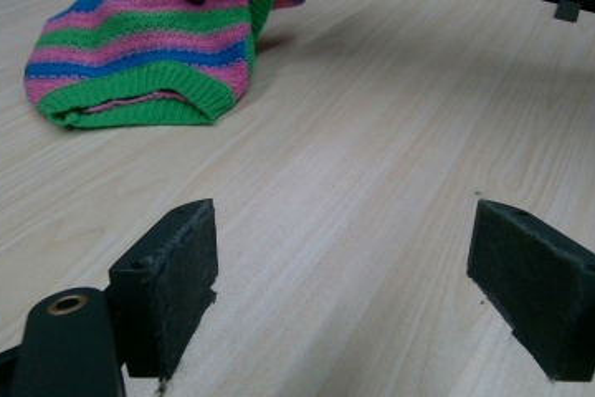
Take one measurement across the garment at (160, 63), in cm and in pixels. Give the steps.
Physical size ≈ 15.3 cm
Opposite edges: (28, 63), (253, 63)
Apparent size = 253 - 28 = 225 px
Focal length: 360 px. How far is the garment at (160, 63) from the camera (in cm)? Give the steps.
Depth = focal length · physical size / apparent size = 360 · 15.3 / 225 = 24.5 cm
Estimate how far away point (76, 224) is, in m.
0.183
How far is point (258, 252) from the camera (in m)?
0.175
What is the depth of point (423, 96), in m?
0.261
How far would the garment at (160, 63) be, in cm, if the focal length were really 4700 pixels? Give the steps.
Depth = focal length · physical size / apparent size = 4700 · 15.3 / 225 = 319.6 cm
